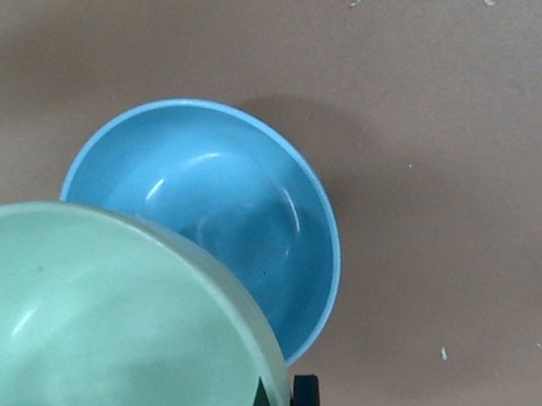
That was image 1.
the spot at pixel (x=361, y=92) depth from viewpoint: 9.9 inches
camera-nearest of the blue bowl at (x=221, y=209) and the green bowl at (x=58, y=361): the green bowl
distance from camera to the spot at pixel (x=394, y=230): 10.2 inches
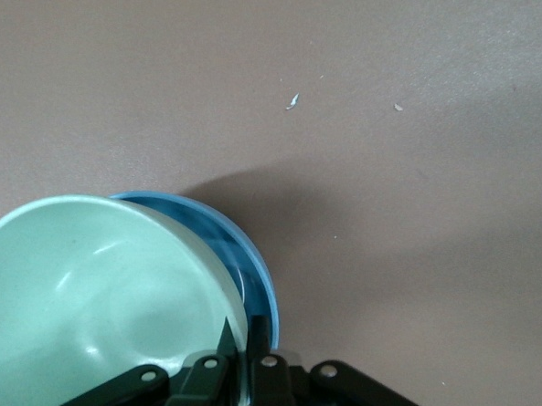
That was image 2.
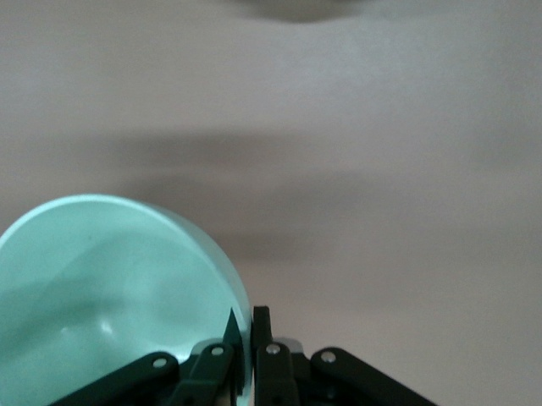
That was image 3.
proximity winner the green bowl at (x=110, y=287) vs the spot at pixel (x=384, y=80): the green bowl at (x=110, y=287)
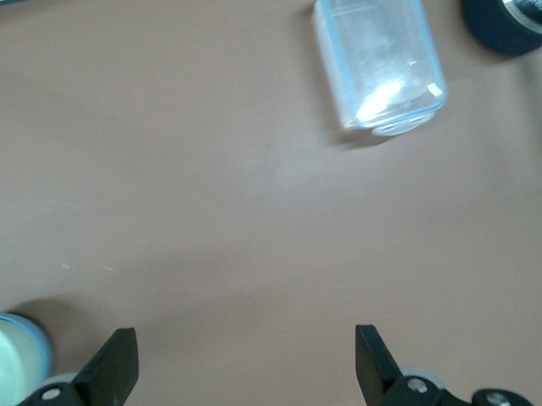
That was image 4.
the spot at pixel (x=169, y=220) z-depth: 20.4 inches
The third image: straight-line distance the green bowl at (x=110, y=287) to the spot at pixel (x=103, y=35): 7.4 inches
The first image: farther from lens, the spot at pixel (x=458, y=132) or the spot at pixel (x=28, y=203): the spot at pixel (x=458, y=132)
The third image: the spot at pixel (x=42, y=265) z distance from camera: 6.1 inches
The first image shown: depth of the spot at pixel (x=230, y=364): 7.0 inches
